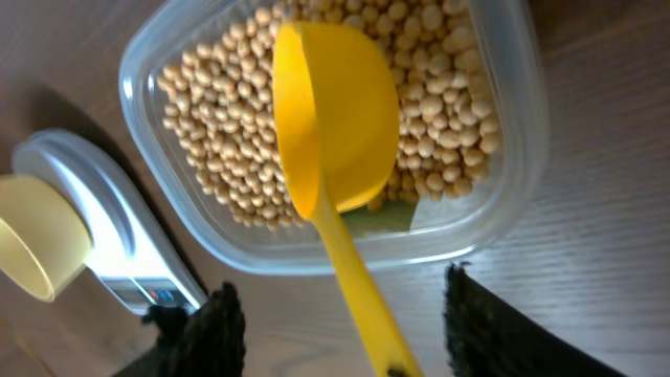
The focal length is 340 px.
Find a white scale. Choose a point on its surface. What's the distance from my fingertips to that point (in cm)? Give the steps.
Where the fingertips would meet: at (331, 311), depth ≈ 9.5 cm
White scale: at (133, 261), depth ≈ 33.0 cm
Forward = object depth - fingertip depth = 33.0 - 9.5 = 23.5 cm
Right of the fingertips ≈ -19.4 cm
Down from the fingertips ≈ 3.8 cm
Distance = √(forward² + right² + down²) = √(23.5² + (-19.4)² + 3.8²) = 30.7 cm
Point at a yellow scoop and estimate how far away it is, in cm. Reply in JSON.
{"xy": [336, 98], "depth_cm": 10.3}
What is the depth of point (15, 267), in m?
0.325
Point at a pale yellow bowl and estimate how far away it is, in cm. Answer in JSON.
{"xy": [45, 240], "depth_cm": 26.7}
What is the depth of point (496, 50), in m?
0.090
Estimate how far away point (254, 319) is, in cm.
33.4
